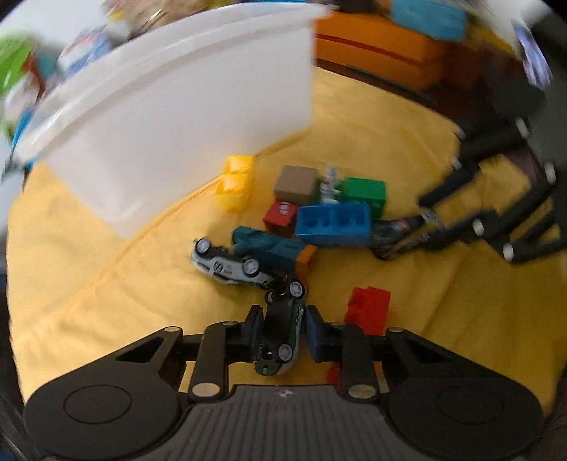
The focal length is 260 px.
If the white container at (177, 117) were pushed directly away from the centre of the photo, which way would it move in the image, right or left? Left
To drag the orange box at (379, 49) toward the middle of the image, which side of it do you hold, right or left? Left
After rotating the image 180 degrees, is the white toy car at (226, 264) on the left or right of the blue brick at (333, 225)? Right
